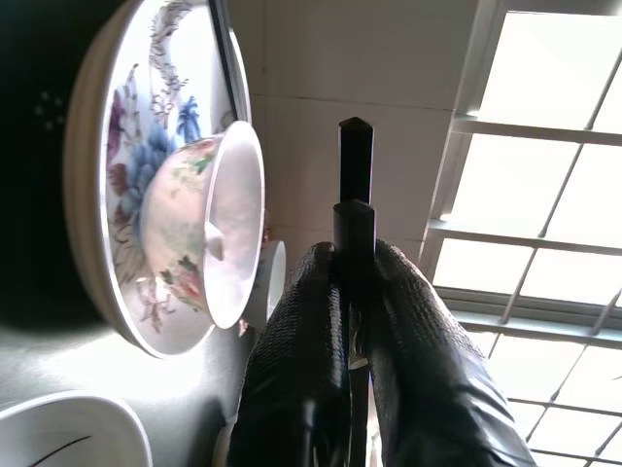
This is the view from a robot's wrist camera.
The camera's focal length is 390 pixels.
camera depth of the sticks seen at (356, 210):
8.3 centimeters.
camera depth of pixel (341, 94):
48.2 centimeters.
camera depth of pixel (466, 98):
56.8 centimeters.
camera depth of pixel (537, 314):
85.1 centimeters.
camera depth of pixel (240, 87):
31.1 centimeters.
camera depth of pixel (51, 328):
17.4 centimeters.
